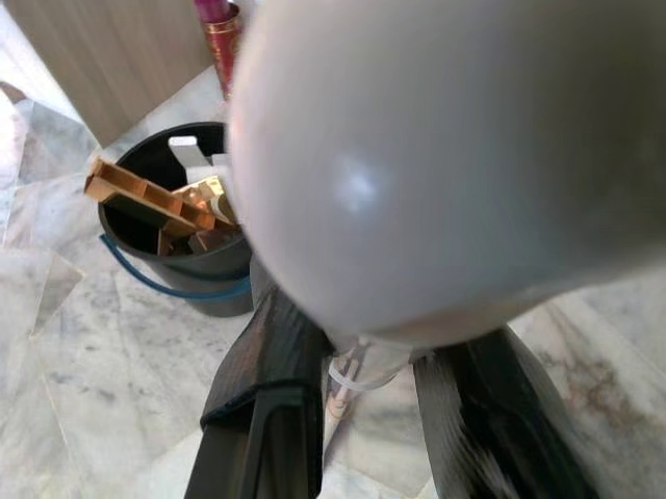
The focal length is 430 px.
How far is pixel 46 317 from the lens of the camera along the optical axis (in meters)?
0.884

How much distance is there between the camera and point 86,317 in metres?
0.879

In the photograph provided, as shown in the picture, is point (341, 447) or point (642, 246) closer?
point (642, 246)

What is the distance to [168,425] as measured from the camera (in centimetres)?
75.6

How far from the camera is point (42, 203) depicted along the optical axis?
105.9 centimetres

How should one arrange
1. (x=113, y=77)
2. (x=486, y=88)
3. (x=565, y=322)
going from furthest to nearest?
(x=113, y=77), (x=565, y=322), (x=486, y=88)

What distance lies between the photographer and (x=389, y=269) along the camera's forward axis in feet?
0.213

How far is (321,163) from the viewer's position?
0.062 metres

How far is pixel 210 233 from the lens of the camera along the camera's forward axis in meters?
0.732

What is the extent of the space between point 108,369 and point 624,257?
3.032 ft

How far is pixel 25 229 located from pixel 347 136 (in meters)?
1.214

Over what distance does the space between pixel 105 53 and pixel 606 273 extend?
125.2 cm

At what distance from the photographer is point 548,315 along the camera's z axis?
849 mm

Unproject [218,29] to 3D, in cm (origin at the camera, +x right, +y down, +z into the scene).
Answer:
(-29.4, -54.9, 105.5)

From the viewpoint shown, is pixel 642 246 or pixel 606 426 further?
pixel 606 426

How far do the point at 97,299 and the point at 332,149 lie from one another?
990 millimetres

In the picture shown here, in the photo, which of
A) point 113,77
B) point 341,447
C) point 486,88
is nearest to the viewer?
point 486,88

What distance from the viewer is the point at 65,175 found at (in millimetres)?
1108

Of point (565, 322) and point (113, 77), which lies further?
point (113, 77)

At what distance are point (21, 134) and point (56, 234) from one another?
0.429 meters

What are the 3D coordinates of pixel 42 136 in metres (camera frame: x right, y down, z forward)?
(-0.833, -0.319, 1.197)

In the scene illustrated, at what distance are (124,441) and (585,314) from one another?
90.5cm

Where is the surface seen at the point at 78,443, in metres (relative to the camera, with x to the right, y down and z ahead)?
(-0.455, 0.345, 0.747)
